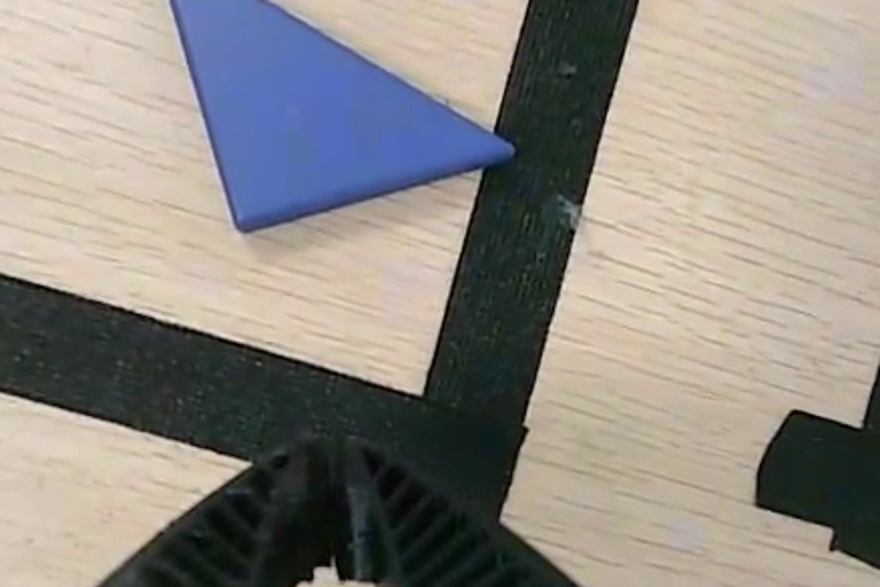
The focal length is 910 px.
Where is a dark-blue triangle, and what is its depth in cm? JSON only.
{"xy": [304, 105], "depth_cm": 14.6}
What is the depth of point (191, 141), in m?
0.153
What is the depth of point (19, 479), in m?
0.151
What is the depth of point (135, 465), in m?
0.153
